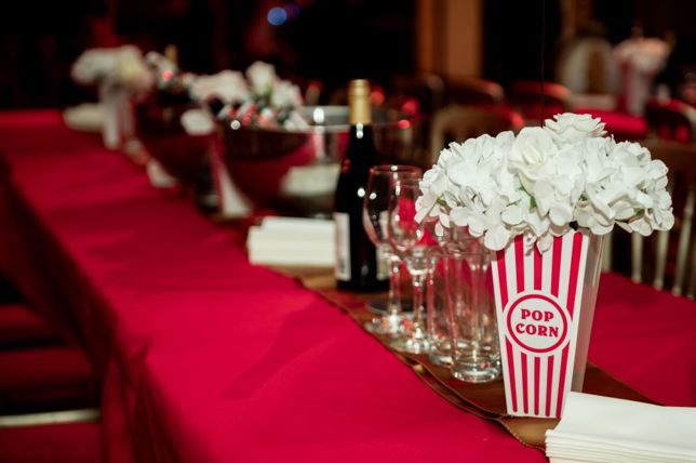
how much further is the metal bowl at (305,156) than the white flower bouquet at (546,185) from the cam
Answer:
~0.92 meters.
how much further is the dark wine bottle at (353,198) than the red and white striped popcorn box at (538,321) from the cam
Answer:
~0.53 meters.
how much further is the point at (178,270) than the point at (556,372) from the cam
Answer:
~0.71 meters.
